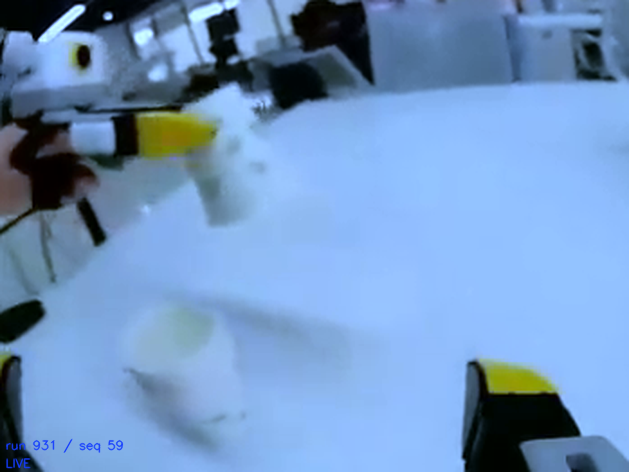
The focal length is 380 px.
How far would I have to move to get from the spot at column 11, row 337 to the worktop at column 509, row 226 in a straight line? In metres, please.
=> In the real scene, the spot at column 11, row 337 and the worktop at column 509, row 226 are separated by 0.703 metres, point to point.
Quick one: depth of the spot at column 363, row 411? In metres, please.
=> Relative to the camera, the spot at column 363, row 411 sits at a depth of 0.280 metres.
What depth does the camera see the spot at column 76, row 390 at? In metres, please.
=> In camera coordinates, the spot at column 76, row 390 has a depth of 0.339 metres.
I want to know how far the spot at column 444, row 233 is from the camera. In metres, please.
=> The estimated depth of the spot at column 444, row 233 from the camera is 0.457 metres.
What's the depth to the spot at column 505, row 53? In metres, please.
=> Looking through the camera, the spot at column 505, row 53 is about 0.925 metres away.
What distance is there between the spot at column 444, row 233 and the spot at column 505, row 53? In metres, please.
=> The distance from the spot at column 444, row 233 to the spot at column 505, row 53 is 0.804 metres.
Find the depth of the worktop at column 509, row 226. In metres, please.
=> The worktop at column 509, row 226 appears at a camera distance of 0.431 metres.
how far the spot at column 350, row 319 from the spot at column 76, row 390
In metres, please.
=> A straight line from the spot at column 350, row 319 to the spot at column 76, row 390 would be 0.305 metres long.
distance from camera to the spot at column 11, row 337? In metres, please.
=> The camera is separated from the spot at column 11, row 337 by 0.426 metres.
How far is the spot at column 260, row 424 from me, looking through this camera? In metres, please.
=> From the viewpoint of this photo, the spot at column 260, row 424 is 0.287 metres away.
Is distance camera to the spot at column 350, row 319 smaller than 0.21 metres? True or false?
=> False
